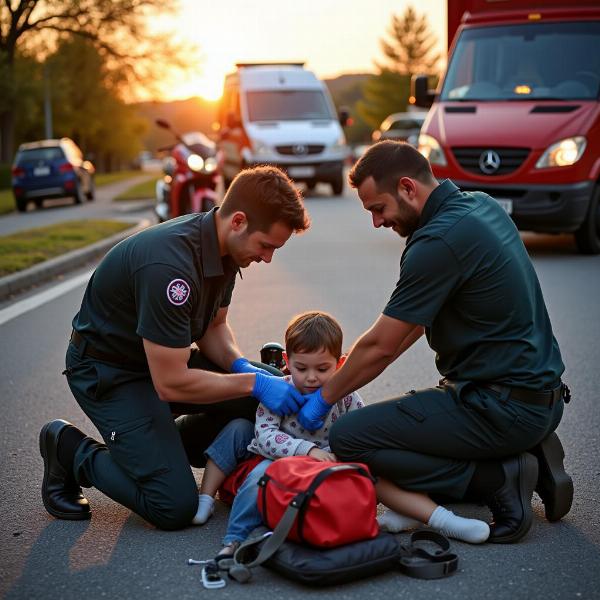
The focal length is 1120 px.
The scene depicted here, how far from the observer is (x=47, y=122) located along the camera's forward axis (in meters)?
49.5

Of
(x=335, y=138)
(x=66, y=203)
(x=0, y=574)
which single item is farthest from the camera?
(x=66, y=203)

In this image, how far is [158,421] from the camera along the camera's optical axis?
4648 millimetres

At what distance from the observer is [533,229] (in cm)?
1249

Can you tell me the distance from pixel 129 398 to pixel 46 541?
687 millimetres

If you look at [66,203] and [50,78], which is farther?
[50,78]

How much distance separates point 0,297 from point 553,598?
806 centimetres

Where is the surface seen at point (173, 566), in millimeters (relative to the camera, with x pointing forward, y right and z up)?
(4055, -459, -968)

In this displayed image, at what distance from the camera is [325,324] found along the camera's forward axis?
455 centimetres

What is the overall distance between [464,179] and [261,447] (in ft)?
27.3

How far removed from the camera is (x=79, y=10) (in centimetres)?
4881

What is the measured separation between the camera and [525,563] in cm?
402

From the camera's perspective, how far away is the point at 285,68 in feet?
82.2

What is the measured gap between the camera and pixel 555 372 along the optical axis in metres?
4.39

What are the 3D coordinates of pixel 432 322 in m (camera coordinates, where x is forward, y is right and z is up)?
(4.40, 0.52, -0.09)

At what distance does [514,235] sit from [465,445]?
87 centimetres

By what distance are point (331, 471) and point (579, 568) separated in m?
0.94

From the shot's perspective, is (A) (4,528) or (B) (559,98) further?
(B) (559,98)

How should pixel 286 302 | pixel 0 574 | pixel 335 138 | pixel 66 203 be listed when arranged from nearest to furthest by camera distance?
1. pixel 0 574
2. pixel 286 302
3. pixel 335 138
4. pixel 66 203

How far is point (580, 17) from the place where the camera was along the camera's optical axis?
12961 mm

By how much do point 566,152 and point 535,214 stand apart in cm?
73

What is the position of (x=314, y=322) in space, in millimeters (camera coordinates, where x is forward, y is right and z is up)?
(4547, 59, -92)

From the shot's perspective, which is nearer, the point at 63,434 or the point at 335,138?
the point at 63,434
